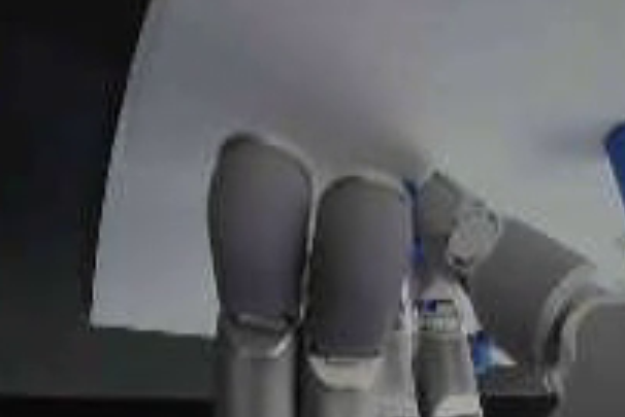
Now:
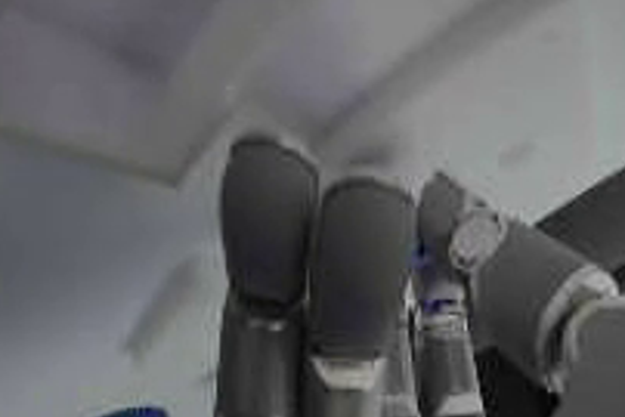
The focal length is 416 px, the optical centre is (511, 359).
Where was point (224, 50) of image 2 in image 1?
out of view
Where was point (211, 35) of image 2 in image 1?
out of view
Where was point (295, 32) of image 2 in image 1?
out of view
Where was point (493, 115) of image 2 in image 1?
out of view
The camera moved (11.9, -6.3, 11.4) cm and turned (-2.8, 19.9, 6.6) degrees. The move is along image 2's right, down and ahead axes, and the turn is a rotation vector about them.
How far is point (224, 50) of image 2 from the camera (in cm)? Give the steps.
In image 1: out of view, so can't triangulate
Depth by eye ≈ 6.1 cm
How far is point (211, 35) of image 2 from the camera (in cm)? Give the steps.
In image 1: out of view, so can't triangulate
Depth by eye ≈ 5.7 cm
